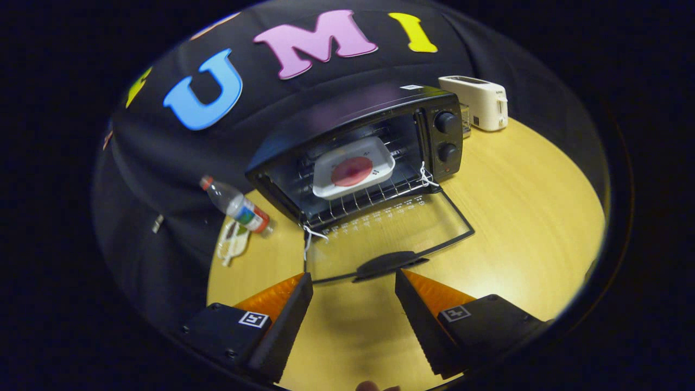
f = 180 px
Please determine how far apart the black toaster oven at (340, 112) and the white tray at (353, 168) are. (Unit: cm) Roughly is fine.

12 cm

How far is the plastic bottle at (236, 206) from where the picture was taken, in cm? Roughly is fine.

30 cm

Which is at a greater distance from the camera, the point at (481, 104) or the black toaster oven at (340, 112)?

the point at (481, 104)

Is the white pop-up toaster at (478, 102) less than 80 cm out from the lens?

yes

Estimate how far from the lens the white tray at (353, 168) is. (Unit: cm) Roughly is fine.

31 cm

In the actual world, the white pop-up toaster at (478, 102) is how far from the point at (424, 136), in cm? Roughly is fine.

33 cm

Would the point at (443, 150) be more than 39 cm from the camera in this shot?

no

